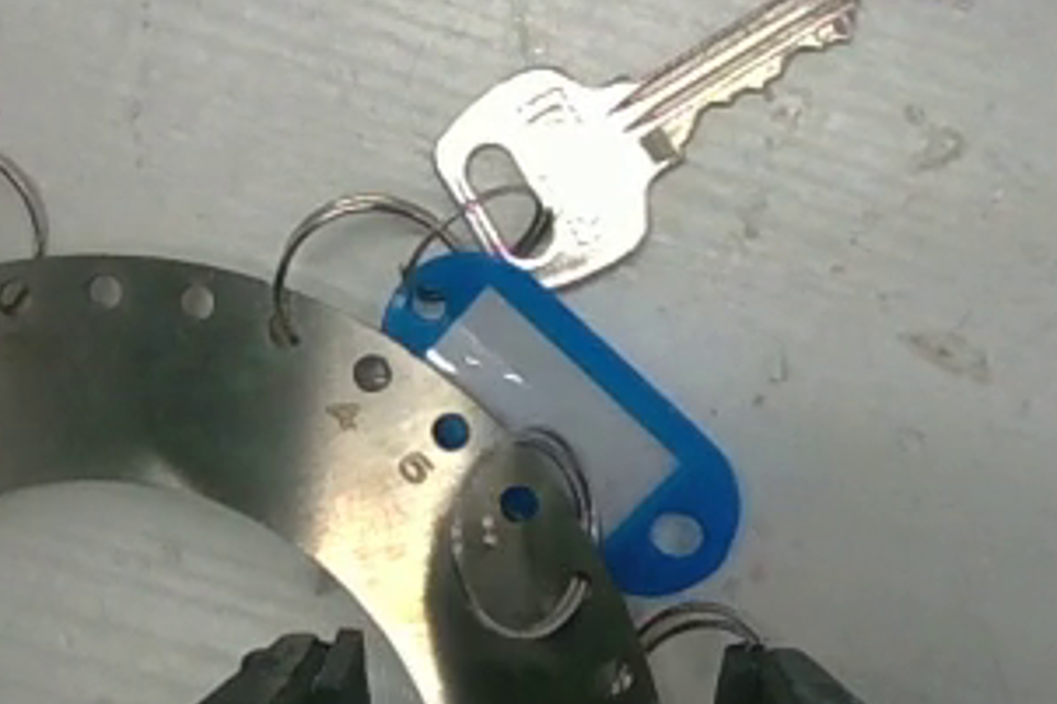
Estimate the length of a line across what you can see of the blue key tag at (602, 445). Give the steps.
True size ~ 4.9 cm
Edge pixels: (430, 260), (716, 568)
Size in the image = sqrt((716 - 430)**2 + (568 - 260)**2) = 420 px
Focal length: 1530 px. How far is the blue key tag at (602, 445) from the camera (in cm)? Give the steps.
Depth = focal length * true size / size in the image = 1530 * 4.9 / 420 = 17.9 cm
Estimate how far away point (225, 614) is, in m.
0.187
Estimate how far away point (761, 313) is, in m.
0.177
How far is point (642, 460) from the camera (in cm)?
17.9
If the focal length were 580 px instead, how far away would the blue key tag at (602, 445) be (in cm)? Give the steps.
Depth = focal length * true size / size in the image = 580 * 4.9 / 420 = 6.8 cm
